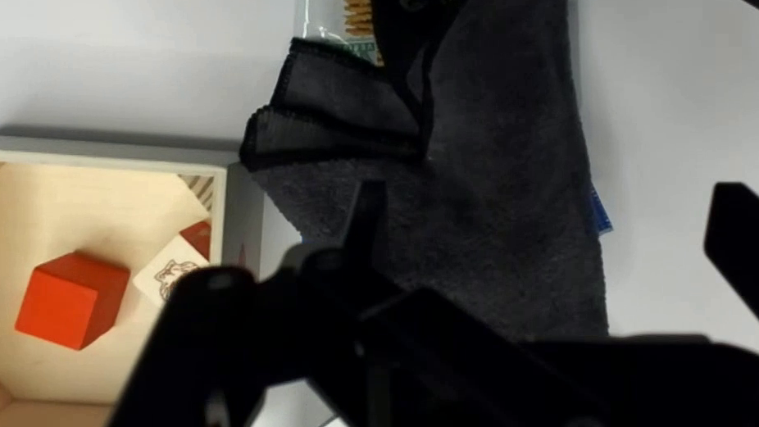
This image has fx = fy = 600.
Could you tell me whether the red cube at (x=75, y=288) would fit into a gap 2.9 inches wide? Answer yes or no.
yes
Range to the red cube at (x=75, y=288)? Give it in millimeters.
roughly 263 millimeters
